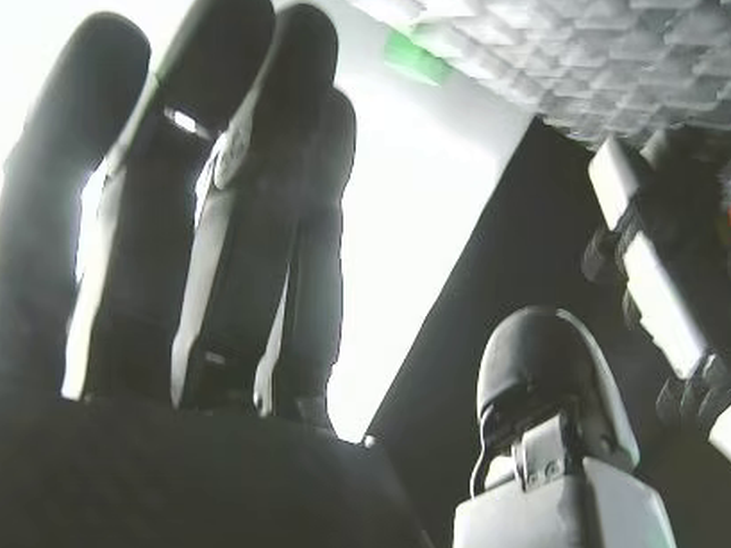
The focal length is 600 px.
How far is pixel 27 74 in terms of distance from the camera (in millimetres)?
345

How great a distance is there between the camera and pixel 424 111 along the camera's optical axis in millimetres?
482

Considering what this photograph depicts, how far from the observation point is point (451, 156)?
1.684 feet

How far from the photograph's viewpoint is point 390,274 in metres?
0.527

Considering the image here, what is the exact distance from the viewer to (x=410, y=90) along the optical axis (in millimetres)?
467

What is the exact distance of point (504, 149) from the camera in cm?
54.0

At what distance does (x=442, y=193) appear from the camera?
525 mm

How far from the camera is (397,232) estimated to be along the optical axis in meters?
0.516

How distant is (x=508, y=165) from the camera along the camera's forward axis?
54.9 centimetres

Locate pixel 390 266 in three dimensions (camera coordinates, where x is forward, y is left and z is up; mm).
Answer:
(524, -21, 5)
